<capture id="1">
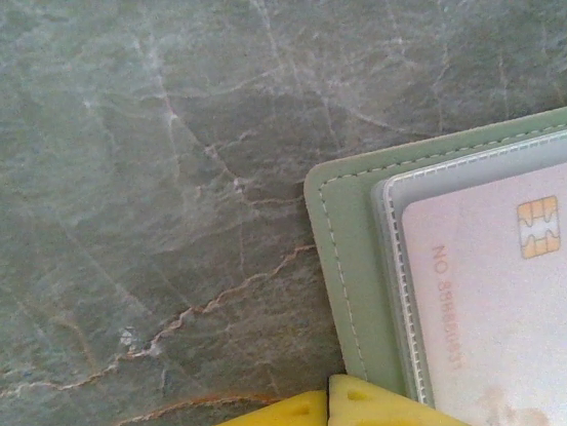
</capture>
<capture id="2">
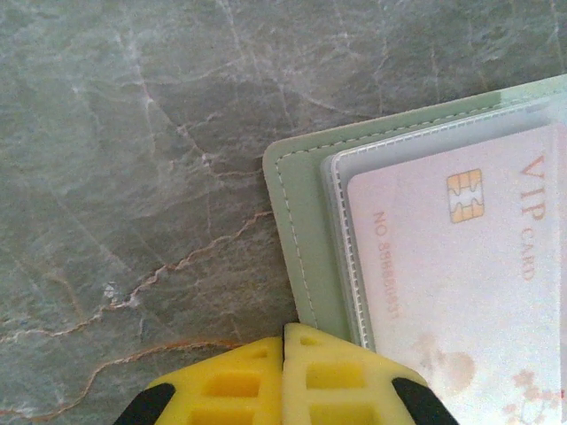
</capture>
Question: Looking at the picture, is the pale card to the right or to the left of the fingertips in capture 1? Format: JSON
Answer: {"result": "right"}

